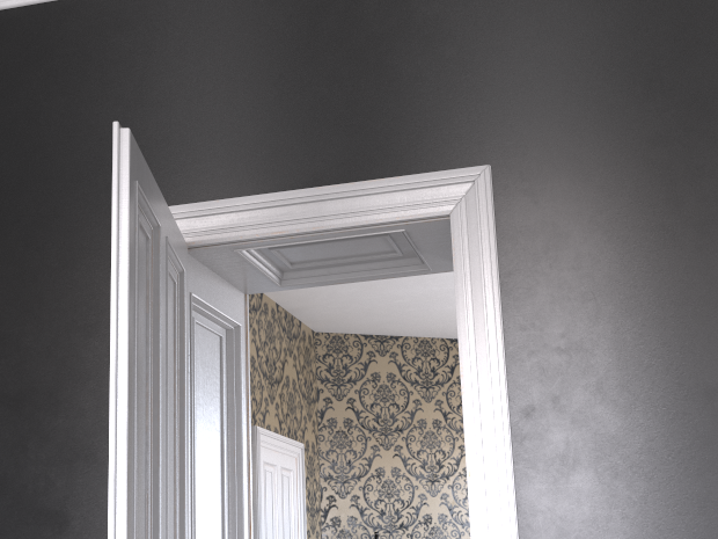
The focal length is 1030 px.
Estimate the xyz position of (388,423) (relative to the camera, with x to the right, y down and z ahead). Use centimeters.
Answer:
(34, 177, 1172)

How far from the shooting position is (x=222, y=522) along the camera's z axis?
422cm

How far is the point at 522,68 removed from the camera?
12.7 ft

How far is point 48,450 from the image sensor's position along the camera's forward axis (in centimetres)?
395

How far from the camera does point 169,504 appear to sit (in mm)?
3454

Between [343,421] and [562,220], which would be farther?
[343,421]

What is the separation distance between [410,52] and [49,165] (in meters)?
1.54

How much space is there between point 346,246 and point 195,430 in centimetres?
96

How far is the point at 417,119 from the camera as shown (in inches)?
155

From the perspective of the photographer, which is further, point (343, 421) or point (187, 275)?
point (343, 421)

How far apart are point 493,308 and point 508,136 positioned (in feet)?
2.19

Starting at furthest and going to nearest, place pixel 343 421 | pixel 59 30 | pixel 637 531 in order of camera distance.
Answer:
pixel 343 421
pixel 59 30
pixel 637 531

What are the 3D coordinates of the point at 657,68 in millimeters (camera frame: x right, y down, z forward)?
(1087, -729, 3749)

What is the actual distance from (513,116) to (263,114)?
0.99 metres

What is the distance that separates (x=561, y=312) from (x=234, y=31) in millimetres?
1765

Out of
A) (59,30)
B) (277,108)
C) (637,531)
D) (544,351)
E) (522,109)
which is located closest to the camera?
(637,531)

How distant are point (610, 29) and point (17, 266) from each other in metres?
2.48

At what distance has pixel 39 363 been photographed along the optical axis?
4.06 metres

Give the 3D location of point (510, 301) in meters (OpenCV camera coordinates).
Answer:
(0.54, 0.12, 3.64)

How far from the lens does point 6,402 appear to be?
159 inches

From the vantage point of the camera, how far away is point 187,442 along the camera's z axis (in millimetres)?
3753

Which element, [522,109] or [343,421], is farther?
[343,421]

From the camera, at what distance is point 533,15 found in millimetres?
3934
